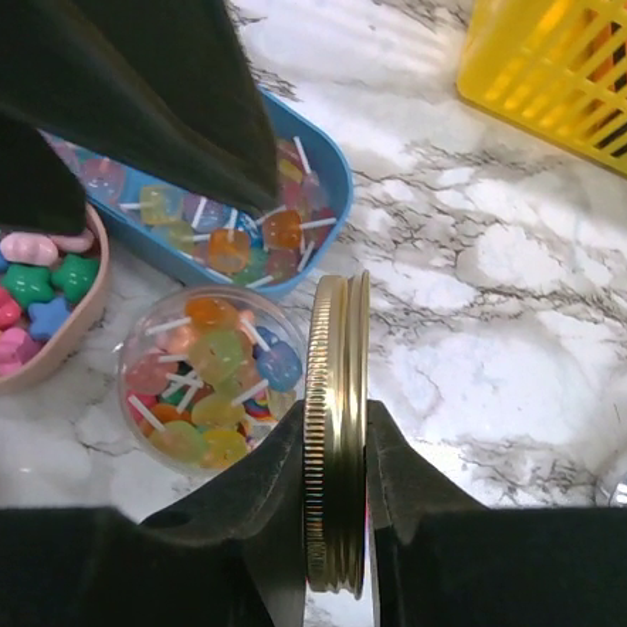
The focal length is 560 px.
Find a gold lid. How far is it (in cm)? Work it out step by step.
Position in the image: (338, 336)
Edge pixels: (332, 588), (338, 276)
Size in pixels = √((338 − 332)² + (588 − 276)²) = 312 px
Real size ≈ 7.3 cm
Distance from the camera = focal length × real size / size in pixels = 560 × 7.3 / 312 = 13.1 cm
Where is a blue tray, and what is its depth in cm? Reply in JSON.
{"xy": [328, 162], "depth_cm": 29.9}
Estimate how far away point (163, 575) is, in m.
0.041
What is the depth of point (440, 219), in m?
0.356
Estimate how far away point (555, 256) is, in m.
0.379
